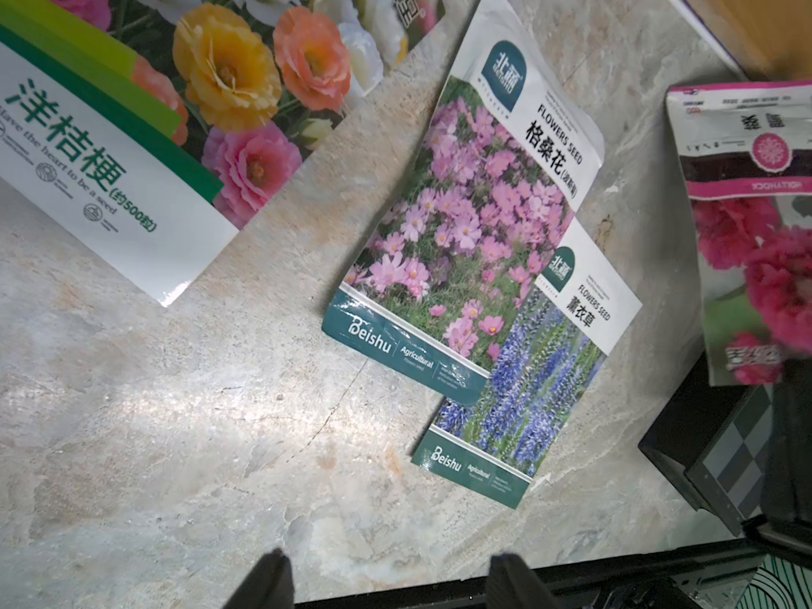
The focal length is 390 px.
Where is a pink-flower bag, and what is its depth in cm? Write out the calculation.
Location: (792, 258)
Opposite edges: (763, 83), (807, 357)
Apparent span = √((807 − 763)² + (357 − 83)²) = 278 px
Actual span ≈ 16.2 cm
Depth = focal length × actual span ÷ apparent span = 390 × 16.2 ÷ 278 = 22.7 cm
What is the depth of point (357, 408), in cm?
21.9
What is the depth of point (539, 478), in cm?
30.9
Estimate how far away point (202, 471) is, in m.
0.19
